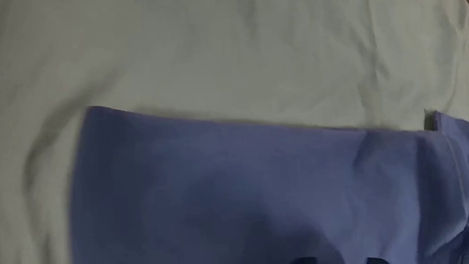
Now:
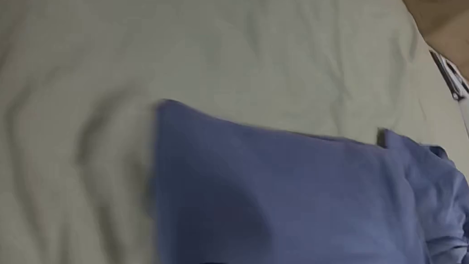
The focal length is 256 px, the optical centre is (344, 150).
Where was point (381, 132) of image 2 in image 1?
[429, 115]
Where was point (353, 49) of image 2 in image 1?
[388, 18]
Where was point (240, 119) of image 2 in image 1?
[229, 113]
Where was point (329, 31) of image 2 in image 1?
out of view
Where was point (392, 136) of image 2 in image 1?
[445, 121]
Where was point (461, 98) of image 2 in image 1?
out of view
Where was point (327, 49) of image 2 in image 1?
[353, 18]
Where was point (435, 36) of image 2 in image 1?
out of view
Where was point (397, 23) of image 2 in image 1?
out of view
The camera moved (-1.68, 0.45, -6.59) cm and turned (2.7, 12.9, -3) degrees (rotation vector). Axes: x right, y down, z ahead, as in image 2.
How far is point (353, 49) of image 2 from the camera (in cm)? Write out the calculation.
Match in image 1: (388, 18)
Lens distortion: too large to triangulate
Estimated depth ≈ 35.6 cm
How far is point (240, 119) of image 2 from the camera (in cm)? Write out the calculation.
Match in image 1: (229, 113)
Lens distortion: too large to triangulate
Estimated depth ≈ 19.2 cm
